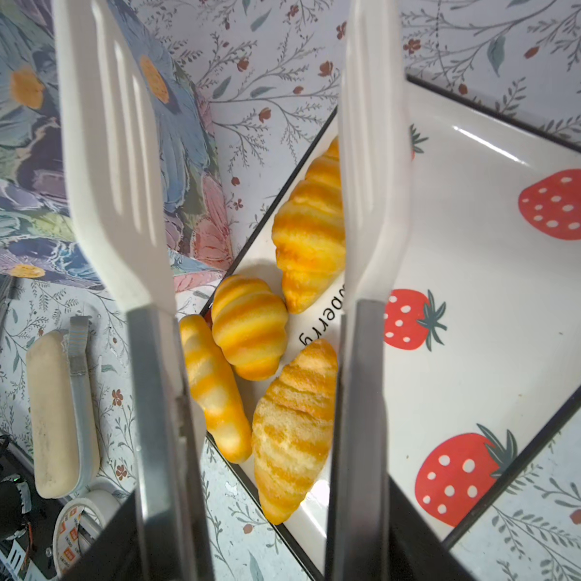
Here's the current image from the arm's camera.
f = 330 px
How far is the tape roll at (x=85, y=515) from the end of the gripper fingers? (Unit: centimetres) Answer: approximately 40.7 cm
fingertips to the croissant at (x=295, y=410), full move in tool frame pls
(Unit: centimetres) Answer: 2.3 cm right, then 10.8 cm down, then 12.0 cm forward
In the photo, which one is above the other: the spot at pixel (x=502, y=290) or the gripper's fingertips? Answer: the spot at pixel (x=502, y=290)
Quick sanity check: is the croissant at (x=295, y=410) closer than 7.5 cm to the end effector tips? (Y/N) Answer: N
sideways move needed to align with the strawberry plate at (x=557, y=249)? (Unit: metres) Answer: 0.207 m right
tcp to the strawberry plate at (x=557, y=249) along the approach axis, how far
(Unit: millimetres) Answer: approximately 151 mm
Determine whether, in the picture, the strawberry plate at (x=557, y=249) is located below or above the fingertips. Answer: above
